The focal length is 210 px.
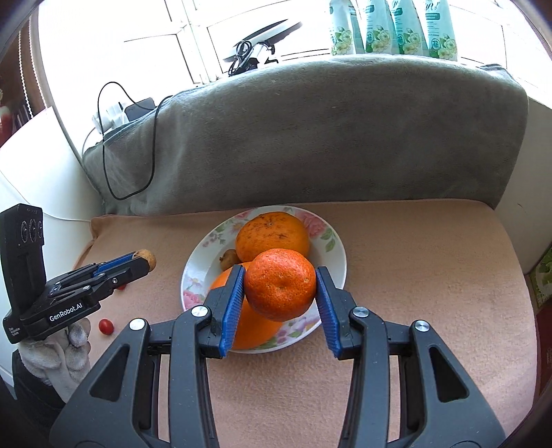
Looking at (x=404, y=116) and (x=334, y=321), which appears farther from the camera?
(x=404, y=116)

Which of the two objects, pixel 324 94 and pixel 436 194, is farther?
pixel 436 194

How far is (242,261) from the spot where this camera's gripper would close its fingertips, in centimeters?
8.9

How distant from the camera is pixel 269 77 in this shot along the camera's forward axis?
0.578ft

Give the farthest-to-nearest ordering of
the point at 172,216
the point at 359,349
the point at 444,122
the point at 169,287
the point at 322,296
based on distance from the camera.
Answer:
the point at 172,216, the point at 169,287, the point at 444,122, the point at 322,296, the point at 359,349

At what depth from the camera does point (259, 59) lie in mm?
205

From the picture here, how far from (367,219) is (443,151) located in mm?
127

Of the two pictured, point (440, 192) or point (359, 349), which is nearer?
point (359, 349)

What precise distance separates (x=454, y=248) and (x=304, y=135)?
0.699 ft

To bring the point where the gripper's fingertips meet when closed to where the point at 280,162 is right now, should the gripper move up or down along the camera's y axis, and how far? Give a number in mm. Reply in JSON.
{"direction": "up", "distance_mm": 98}

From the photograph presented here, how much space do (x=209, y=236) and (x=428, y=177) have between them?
0.285 meters

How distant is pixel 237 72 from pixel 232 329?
0.260 meters

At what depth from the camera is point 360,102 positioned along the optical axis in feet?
0.557

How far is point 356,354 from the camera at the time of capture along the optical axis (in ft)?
0.205

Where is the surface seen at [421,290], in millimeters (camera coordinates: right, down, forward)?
(143, 72, 165)

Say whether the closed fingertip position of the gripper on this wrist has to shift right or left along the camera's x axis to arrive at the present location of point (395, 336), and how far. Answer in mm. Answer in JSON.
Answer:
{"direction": "right", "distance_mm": 46}

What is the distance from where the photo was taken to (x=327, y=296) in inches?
3.56

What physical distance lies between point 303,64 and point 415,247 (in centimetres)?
22.4

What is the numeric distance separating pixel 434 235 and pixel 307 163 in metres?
0.173

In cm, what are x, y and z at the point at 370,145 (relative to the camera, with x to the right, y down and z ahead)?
(9.8, -7.6, 20.0)

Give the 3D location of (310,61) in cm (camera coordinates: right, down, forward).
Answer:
(3.2, -15.2, 16.5)

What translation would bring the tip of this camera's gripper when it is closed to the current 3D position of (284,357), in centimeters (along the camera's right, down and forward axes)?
(0.5, 8.9, 3.1)

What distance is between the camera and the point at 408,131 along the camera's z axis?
0.175 m

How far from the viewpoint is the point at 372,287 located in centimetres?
18.7

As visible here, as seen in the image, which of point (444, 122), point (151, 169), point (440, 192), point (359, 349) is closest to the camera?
point (359, 349)

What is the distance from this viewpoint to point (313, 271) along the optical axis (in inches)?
4.33

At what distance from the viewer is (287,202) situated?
0.278 meters
